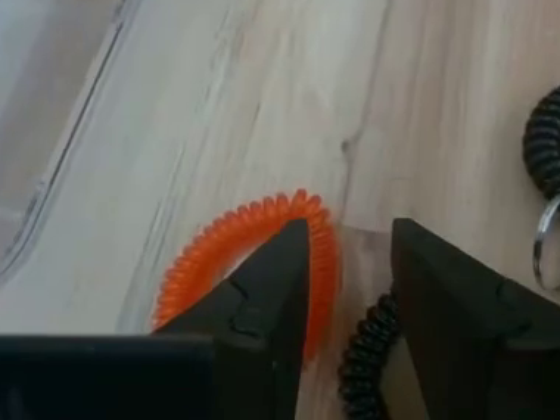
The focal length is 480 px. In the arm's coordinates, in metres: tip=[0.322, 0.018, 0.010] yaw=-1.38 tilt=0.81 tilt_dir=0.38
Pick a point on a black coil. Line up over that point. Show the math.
Black coil: pixel (369, 338)
Spot straight below the gripper: (362, 262)
Gap right in the image: about 0.000 m
Gap up in the image: about -0.019 m
Image right, in the arm's axes = (cos(yaw), sin(yaw)) = (cos(-1.38), sin(-1.38)) = (0.190, -0.982)
Image up, in the arm's axes = (-sin(yaw), cos(yaw)) = (0.982, 0.190)
Move = gap right * image right + gap up * image up = 0.000 * (0.190, -0.982) + (-0.019) * (0.982, 0.190) = (-0.019, -0.004) m
Target = tip + move = (0.322, 0.018) + (-0.019, -0.004) = (0.303, 0.014) m
Distance to move = sqrt((-0.019)^2 + (-0.004)^2) = 0.019 m
Lined up already (within 0.02 m)? 0.019 < 0.02, so yes
